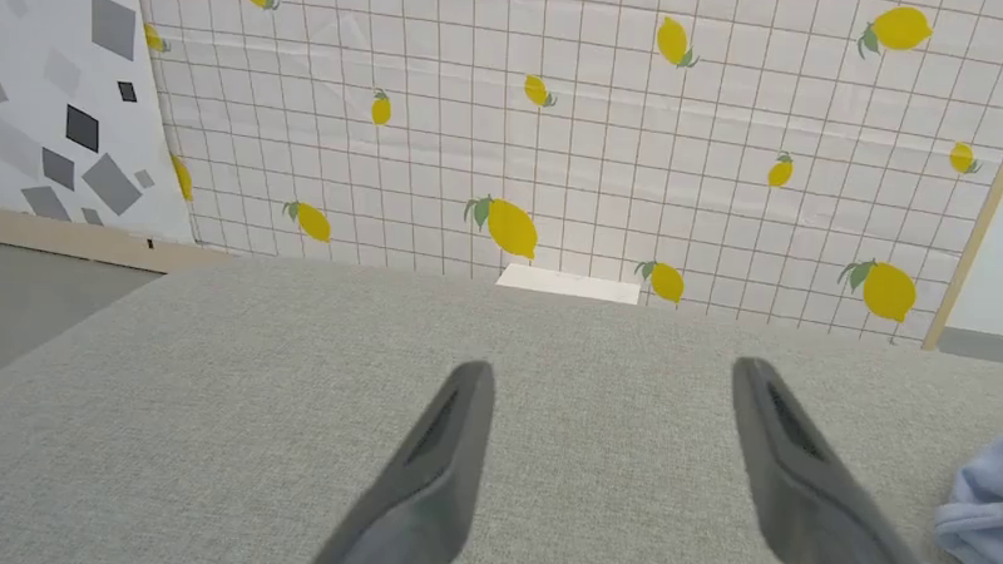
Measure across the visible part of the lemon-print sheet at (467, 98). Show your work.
True size ~ 119.4 cm
Edge pixels: (154, 56), (996, 171)
Size in the image = sqrt((996 - 154)**2 + (171 - 56)**2) = 850 px
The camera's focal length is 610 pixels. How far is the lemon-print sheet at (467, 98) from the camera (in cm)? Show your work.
Depth = focal length * true size / size in the image = 610 * 119.4 / 850 = 85.7 cm
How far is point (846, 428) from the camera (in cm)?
32.9
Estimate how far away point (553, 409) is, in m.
0.318
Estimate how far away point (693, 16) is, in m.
0.761
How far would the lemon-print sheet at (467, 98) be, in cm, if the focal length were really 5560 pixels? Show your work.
Depth = focal length * true size / size in the image = 5560 * 119.4 / 850 = 781.0 cm
